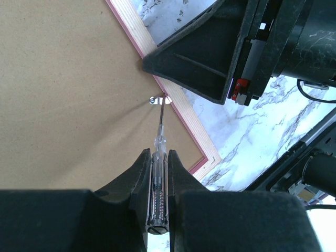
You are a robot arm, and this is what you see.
1. Give the depth of the spot at x=305, y=66 relative to the camera. Reply in plain English.
Its depth is about 13 centimeters.
2. Give the depth of the small metal clip at x=156, y=100 relative to the camera. Reply in plain English.
Its depth is about 21 centimeters.
3. Give the depth of the spot at x=201, y=132 relative to the camera. Reply in plain English.
Its depth is about 23 centimeters.
4. Give the depth of the spot at x=195, y=83 relative to the camera. Reply in plain English.
Its depth is about 17 centimeters.
5. Give the depth of the spot at x=25, y=102 relative to the camera. Reply in plain English.
Its depth is about 16 centimeters.
6. Give the depth of the spot at x=327, y=156 relative to the camera. Reply in plain English.
Its depth is about 35 centimeters.
7. What's the range from the camera to the spot at x=84, y=108? Reply in plain English.
18 centimeters, roughly.
